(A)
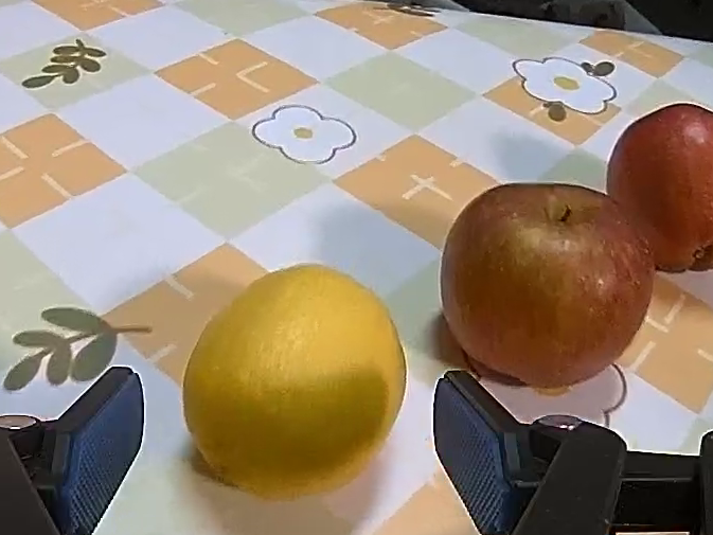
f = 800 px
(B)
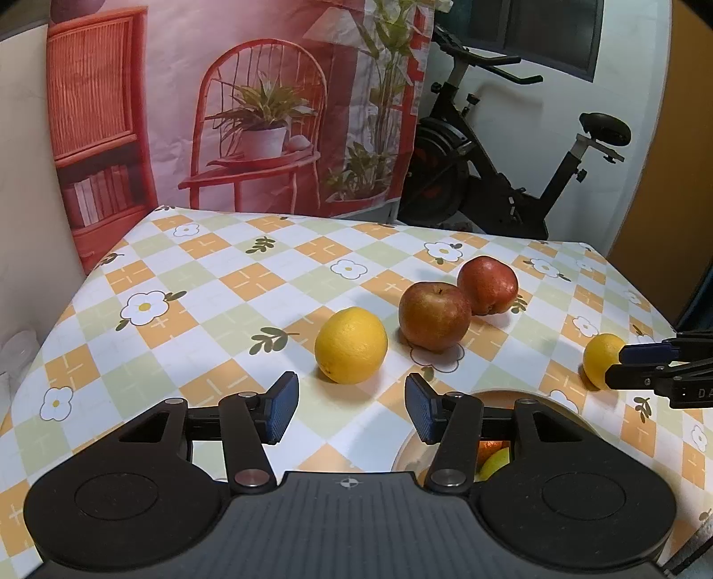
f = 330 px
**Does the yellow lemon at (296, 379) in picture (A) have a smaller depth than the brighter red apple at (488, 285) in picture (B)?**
Yes

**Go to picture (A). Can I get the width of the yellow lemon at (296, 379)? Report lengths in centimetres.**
5.2

